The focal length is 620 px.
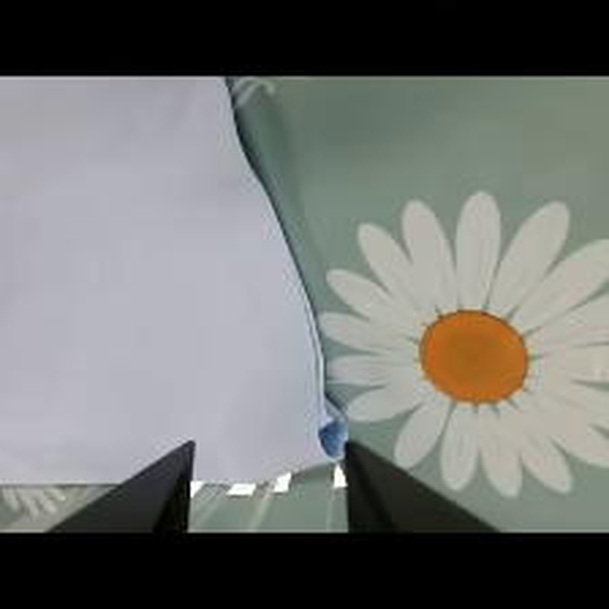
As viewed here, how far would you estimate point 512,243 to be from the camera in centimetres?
19.9

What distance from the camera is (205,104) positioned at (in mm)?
225

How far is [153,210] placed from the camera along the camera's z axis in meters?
0.257

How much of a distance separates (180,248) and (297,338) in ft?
0.202

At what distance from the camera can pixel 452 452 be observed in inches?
9.70

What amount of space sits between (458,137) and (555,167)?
30mm

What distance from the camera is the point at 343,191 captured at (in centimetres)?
21.7

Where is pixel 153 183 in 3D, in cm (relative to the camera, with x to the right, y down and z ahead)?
(-4.5, -6.3, 25.1)

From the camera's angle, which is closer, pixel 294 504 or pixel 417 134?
pixel 417 134

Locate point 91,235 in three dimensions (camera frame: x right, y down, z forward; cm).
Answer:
(-7.7, -4.6, 27.7)

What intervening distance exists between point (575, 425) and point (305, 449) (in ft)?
0.361

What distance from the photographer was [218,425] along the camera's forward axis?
29.6 cm

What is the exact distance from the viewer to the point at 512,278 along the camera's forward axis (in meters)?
0.204

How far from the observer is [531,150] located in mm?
186

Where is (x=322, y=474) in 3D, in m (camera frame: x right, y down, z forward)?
(0.026, 0.062, 0.284)

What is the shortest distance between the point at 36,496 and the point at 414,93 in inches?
13.15

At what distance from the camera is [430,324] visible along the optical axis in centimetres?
22.5

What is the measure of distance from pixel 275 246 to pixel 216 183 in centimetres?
3.3

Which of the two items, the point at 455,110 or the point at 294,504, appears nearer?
the point at 455,110

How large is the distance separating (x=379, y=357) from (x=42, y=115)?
0.563ft
